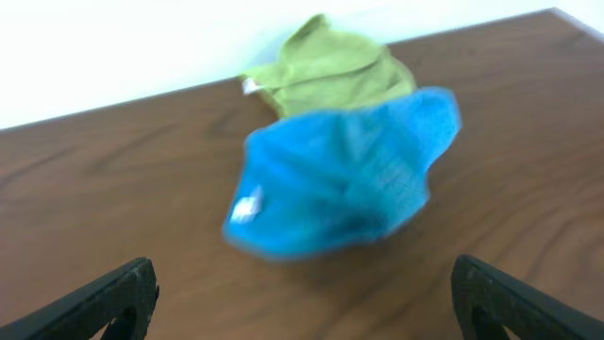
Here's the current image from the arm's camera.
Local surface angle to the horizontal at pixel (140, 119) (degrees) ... 0 degrees
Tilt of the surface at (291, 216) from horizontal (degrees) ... 13 degrees
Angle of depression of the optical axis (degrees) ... 54 degrees
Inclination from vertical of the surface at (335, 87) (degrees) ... 60 degrees
